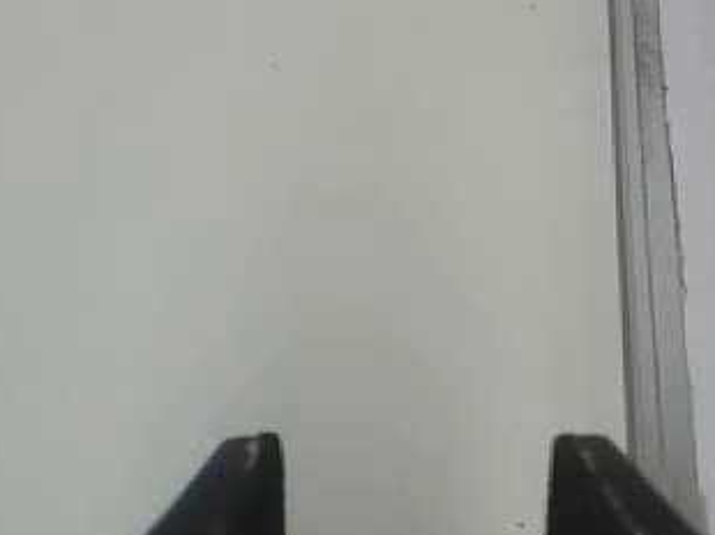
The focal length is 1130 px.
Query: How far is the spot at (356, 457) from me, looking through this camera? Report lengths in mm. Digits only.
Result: 383
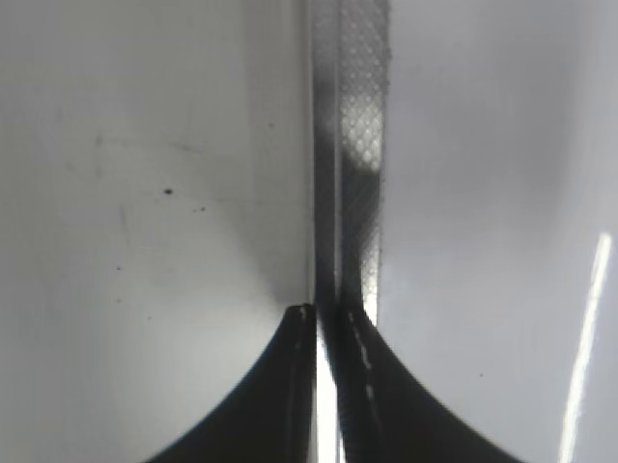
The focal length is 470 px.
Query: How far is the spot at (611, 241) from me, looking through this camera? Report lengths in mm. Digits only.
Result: 132
